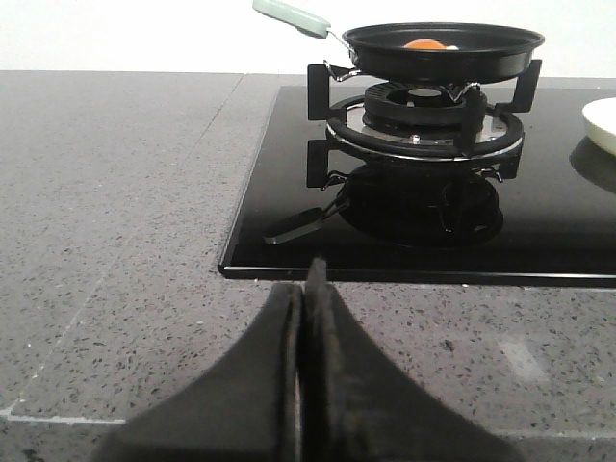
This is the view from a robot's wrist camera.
The camera sees point (16,343) at a depth of 20cm.
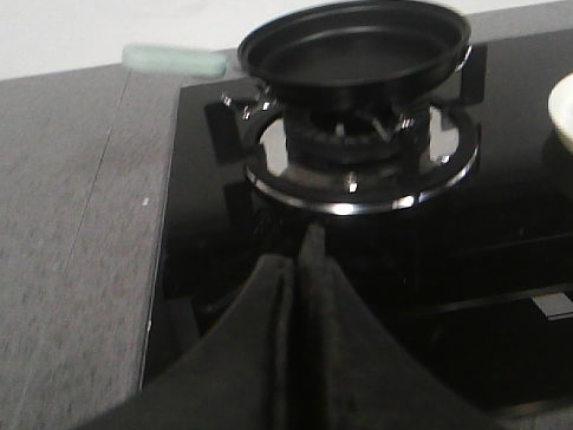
The camera sees point (191,340) at a depth of 31cm.
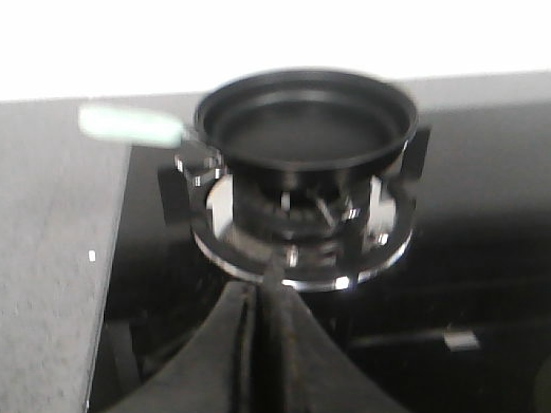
The camera sees point (543,277) at a depth of 37cm.
